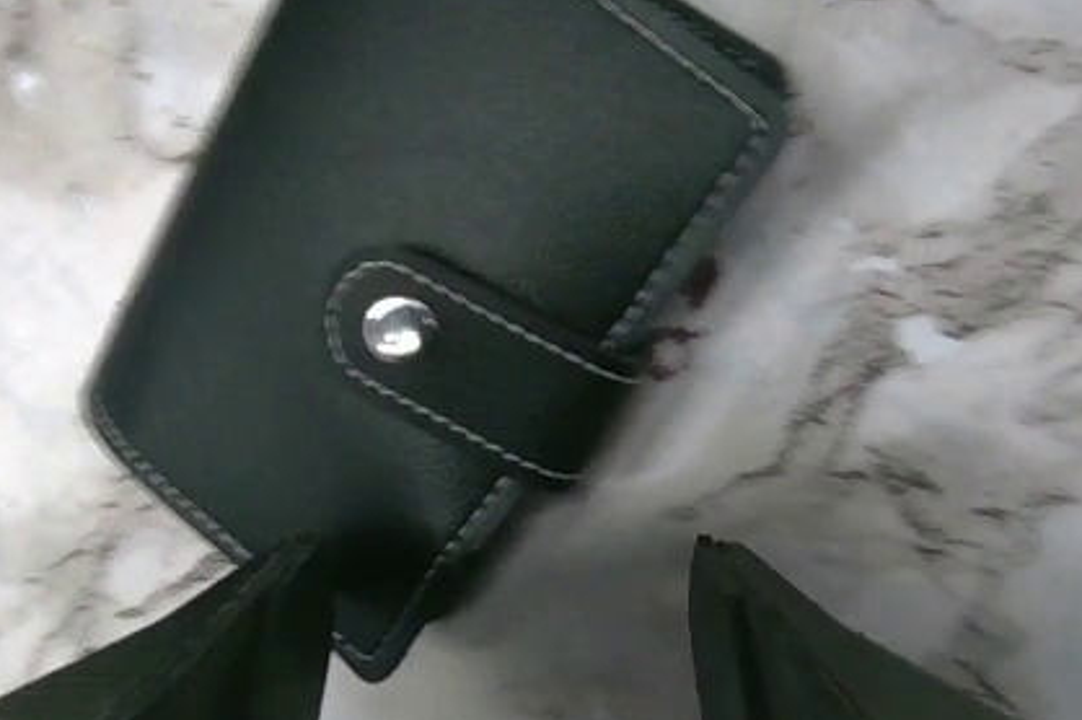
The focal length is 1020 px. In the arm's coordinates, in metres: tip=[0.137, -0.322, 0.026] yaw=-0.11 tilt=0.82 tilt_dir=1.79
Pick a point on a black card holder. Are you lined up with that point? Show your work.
Black card holder: pixel (482, 151)
Spot straight below the gripper: (545, 545)
Offset right in the image ≈ 0.000 m
Offset up in the image ≈ 0.057 m
Image right, in the arm's axes = (cos(yaw), sin(yaw)) = (cos(-0.11), sin(-0.11)) = (0.994, -0.110)
Image up, in the arm's axes = (-sin(yaw), cos(yaw)) = (0.110, 0.994)
Move = offset right × image right + offset up × image up = 0.000 × (0.994, -0.110) + 0.057 × (0.110, 0.994) = (0.006, 0.057) m
Target = tip + move = (0.137, -0.322) + (0.006, 0.057) = (0.143, -0.265) m
Length of the move = √(0.006² + 0.057²) = 0.057 m
Lined up (within 0.02 m)? 0.057 ≥ 0.02, so no
